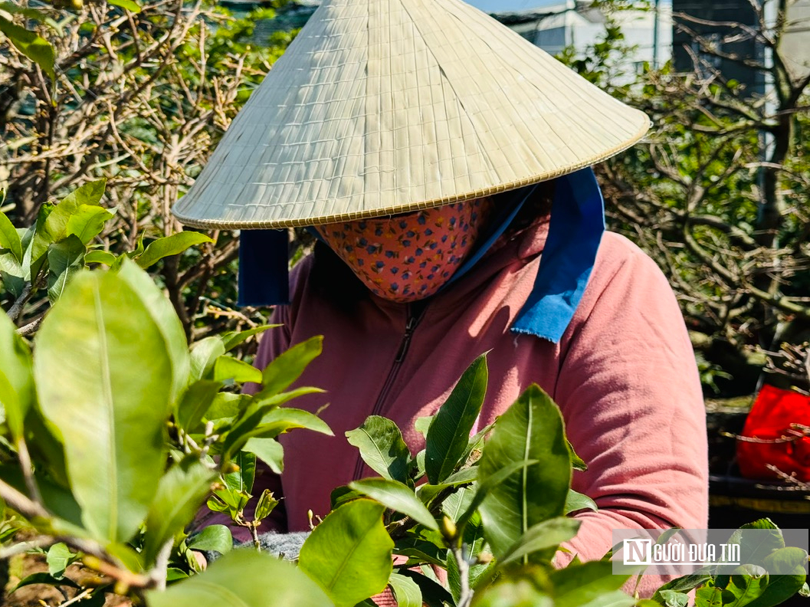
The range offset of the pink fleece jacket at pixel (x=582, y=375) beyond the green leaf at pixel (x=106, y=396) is 49.5 centimeters.
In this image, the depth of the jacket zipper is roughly 120.3 centimeters.
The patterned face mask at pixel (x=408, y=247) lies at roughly 111.0 centimeters from the camera.
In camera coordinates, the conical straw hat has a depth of 105.1 centimeters.
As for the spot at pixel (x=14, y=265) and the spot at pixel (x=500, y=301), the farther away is the spot at pixel (x=500, y=301).
